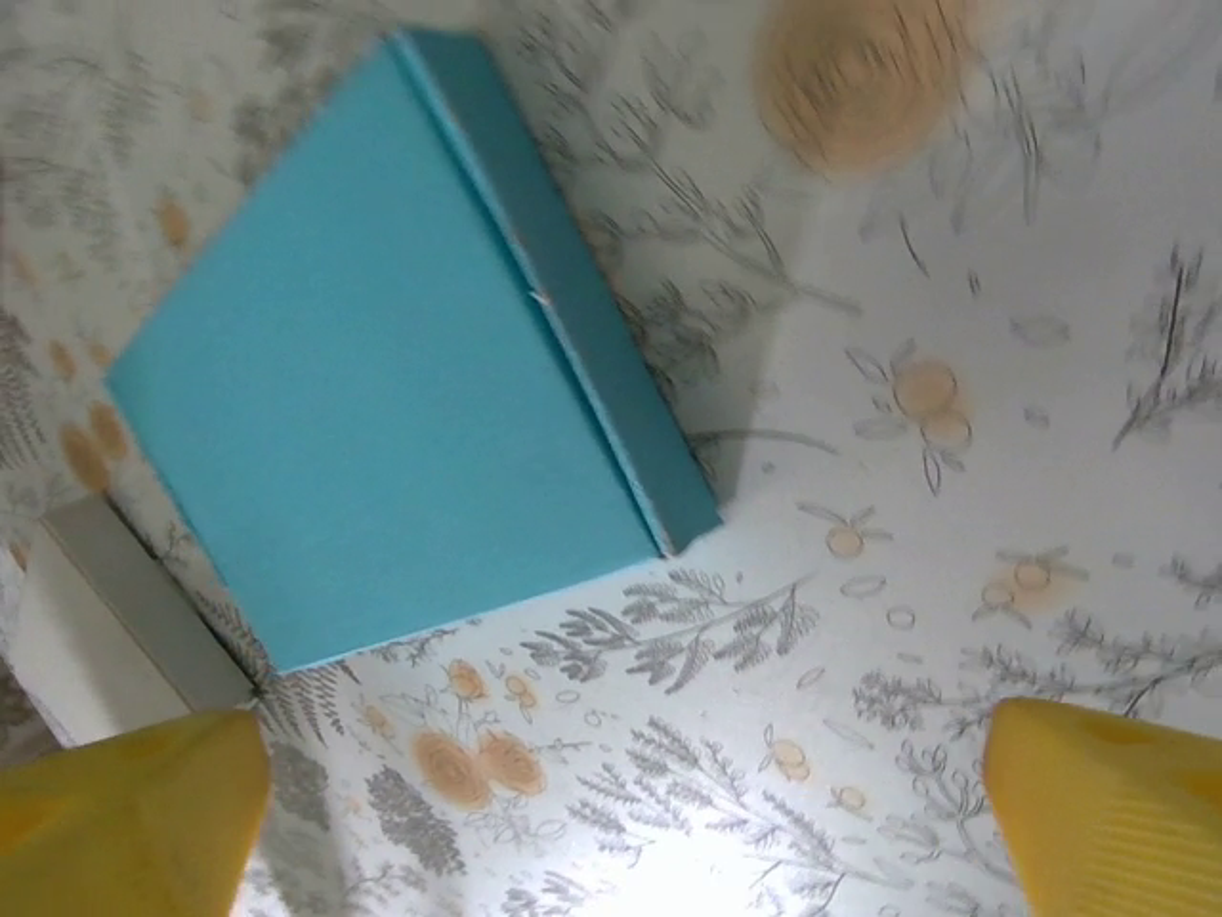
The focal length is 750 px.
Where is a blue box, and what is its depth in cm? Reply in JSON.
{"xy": [392, 402], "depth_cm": 19.6}
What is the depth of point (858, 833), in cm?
21.3
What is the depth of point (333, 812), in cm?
39.0
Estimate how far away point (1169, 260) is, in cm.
12.8
